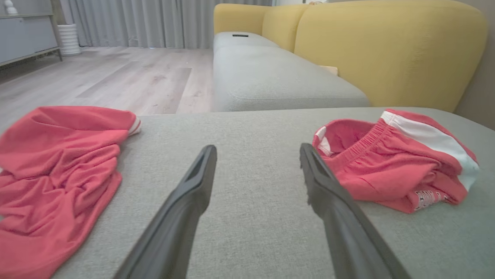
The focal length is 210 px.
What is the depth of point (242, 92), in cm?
72.4
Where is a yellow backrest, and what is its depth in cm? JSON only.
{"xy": [403, 45], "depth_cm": 70.4}
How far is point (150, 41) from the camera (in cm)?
339.7
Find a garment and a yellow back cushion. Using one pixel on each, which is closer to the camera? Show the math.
Garment: pixel (403, 167), depth ≈ 25.6 cm
Yellow back cushion: pixel (282, 16), depth ≈ 191.4 cm
Comparison: 25.6 < 191.4
Answer: garment
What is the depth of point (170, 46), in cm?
348.5
